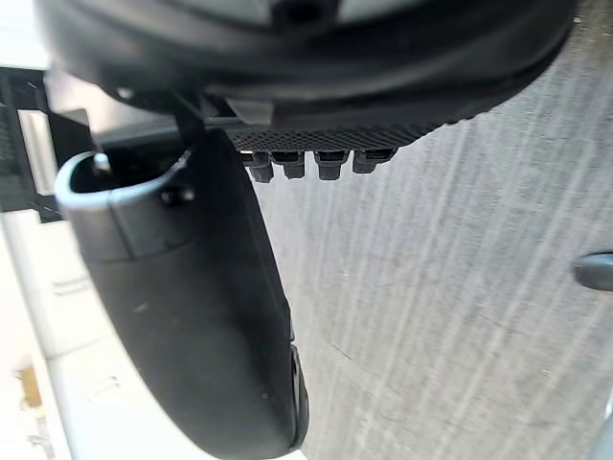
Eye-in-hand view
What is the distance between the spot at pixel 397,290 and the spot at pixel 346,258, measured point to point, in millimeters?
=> About 174 mm, straight-line.
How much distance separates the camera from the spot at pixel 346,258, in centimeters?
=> Around 84 cm.
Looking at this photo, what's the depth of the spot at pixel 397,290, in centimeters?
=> 73 cm.
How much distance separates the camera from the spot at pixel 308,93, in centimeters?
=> Its depth is about 5 cm.
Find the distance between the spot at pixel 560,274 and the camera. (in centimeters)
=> Approximately 49 cm.
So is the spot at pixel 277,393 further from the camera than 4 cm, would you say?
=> yes
